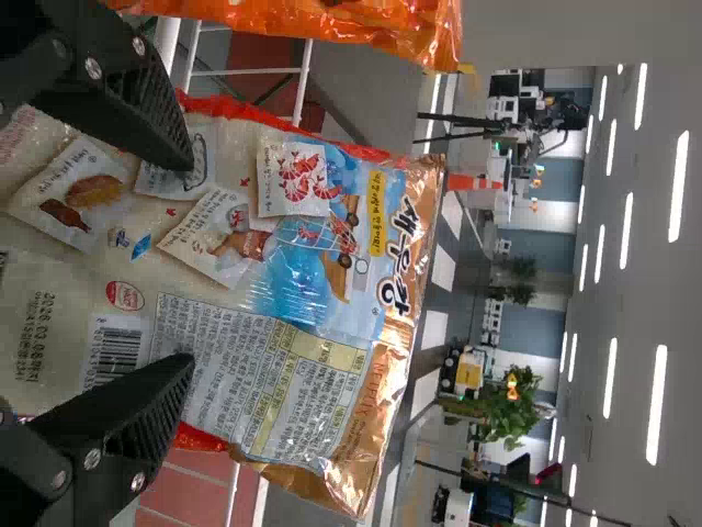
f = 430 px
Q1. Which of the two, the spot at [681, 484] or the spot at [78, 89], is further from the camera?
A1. spot at [681, 484]

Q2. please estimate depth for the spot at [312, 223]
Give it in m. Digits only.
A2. 0.16

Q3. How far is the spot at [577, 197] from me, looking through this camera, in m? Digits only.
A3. 7.61

